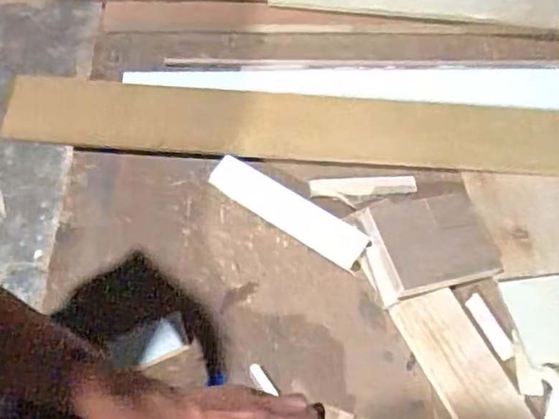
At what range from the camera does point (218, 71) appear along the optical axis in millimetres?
771

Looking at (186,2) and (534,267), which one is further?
(186,2)

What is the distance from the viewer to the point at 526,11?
0.793 m

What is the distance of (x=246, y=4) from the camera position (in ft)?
2.681

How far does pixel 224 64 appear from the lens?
2.606 ft

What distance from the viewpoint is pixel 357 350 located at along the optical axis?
2.067 ft

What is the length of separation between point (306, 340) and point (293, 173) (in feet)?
0.672

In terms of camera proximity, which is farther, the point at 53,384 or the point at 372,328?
the point at 372,328

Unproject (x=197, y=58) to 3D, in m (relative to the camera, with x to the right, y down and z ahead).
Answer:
(-0.115, -0.213, 0.811)

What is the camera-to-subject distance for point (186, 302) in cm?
64.4

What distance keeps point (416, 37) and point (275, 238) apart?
0.356 m

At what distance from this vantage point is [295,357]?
623 mm

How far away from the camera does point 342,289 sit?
0.655 meters

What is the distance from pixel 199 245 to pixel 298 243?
0.116m

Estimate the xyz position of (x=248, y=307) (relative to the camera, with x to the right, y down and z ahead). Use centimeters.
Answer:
(-3.4, 10.7, 64.6)

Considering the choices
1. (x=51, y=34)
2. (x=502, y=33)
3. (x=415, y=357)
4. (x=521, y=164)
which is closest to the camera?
(x=415, y=357)

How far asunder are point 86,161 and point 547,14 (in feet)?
2.136

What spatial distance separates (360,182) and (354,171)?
1.5 centimetres

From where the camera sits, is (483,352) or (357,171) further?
(357,171)

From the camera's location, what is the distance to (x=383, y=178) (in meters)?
0.714

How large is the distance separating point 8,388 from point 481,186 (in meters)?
0.546

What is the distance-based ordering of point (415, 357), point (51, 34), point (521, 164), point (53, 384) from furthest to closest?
1. point (51, 34)
2. point (521, 164)
3. point (415, 357)
4. point (53, 384)

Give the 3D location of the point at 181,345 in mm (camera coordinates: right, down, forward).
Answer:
(-104, 143, 623)
